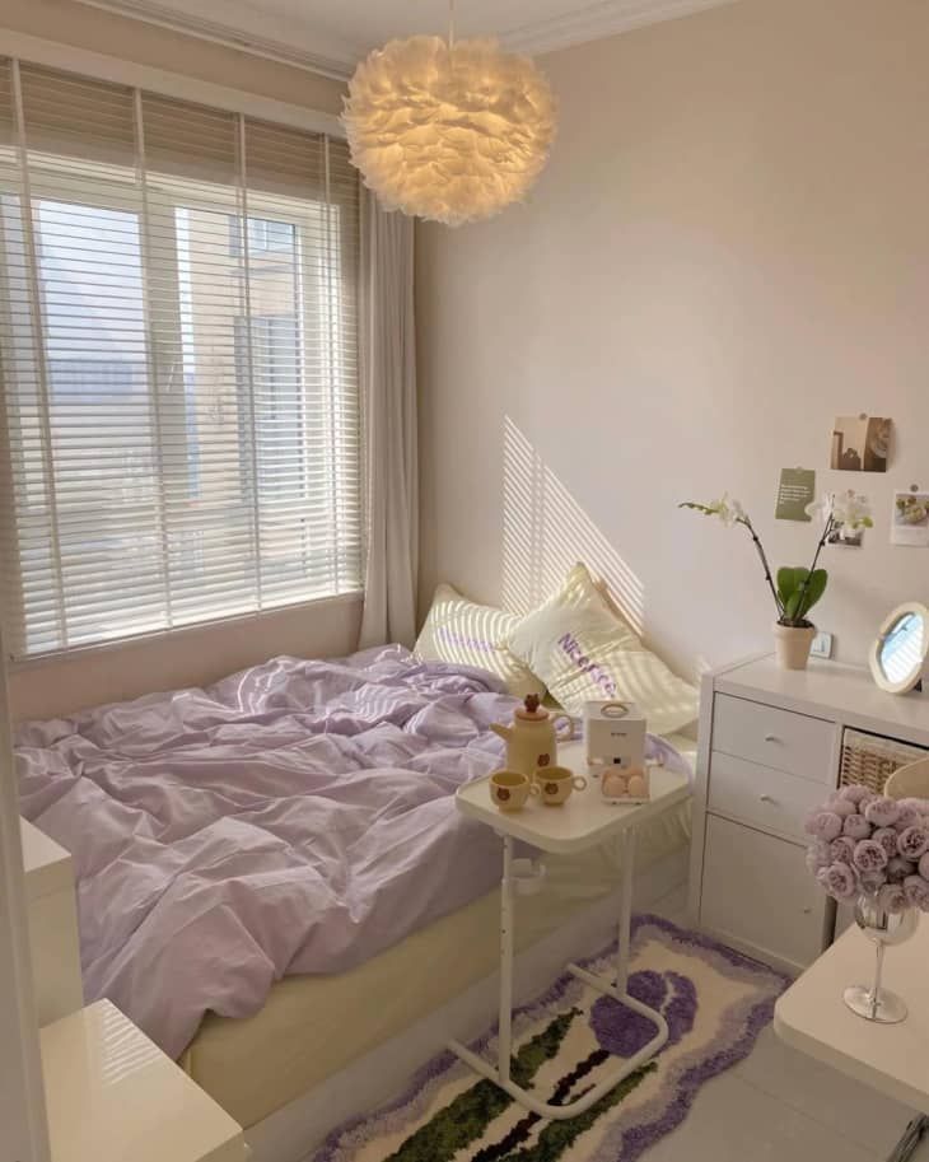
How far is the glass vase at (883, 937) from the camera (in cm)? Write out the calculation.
Edges: (888, 908), (873, 1022)
Actual size ≈ 16.1 cm
Size in pixels = √((888 − 873)² + (1022 − 908)²) = 115 px
Focal length ≈ 930 px
Depth = focal length × actual size / size in pixels = 930 × 16.1 / 115 = 130.2 cm
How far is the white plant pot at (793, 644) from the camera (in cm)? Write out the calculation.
Edges: (795, 625), (795, 670)
Actual size ≈ 12.7 cm
Size in pixels = 670 − 625 = 45 px
Depth = focal length × actual size / size in pixels = 930 × 12.7 / 45 = 262.5 cm
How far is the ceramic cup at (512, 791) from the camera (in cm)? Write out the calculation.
Edges: (489, 791), (536, 791)
Actual size ≈ 10.0 cm
Size in pixels = 536 − 489 = 47 px
Depth = focal length × actual size / size in pixels = 930 × 10.0 / 47 = 197.9 cm
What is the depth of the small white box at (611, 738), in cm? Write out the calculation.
Edges: (599, 701), (599, 775)
Actual size ≈ 16.8 cm
Size in pixels = 775 − 701 = 74 px
Depth = focal length × actual size / size in pixels = 930 × 16.8 / 74 = 211.1 cm
